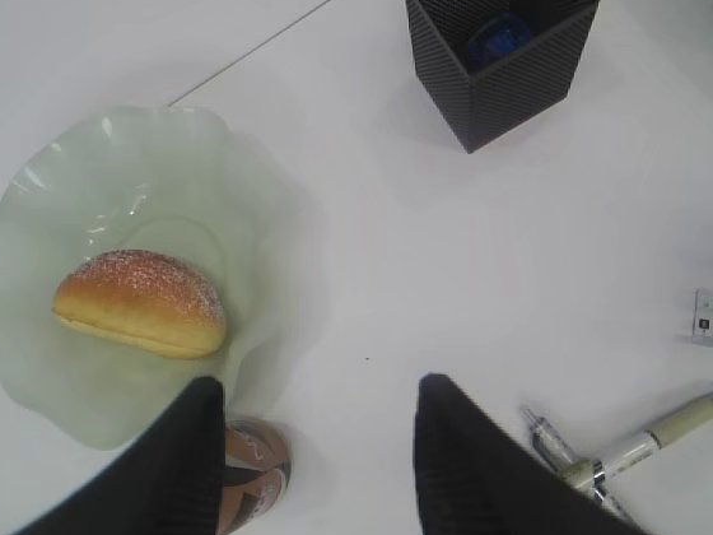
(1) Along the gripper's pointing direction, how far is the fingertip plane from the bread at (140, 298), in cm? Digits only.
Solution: 24.1
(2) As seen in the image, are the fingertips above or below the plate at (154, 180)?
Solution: Below
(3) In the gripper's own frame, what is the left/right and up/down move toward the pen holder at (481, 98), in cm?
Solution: right by 9.0, then up by 3.0
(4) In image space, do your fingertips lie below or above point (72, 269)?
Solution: Below
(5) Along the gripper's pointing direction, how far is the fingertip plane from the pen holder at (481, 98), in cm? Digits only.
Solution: 24.4
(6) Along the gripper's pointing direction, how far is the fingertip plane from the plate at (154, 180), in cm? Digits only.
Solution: 33.3
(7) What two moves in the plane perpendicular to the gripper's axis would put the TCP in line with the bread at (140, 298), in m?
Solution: left by 0.104, then down by 0.087
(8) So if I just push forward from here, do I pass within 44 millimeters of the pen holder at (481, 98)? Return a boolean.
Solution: False
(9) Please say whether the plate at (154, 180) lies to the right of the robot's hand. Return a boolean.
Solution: False
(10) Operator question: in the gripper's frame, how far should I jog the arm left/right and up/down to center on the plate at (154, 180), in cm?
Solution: left by 11.2, then down by 3.7
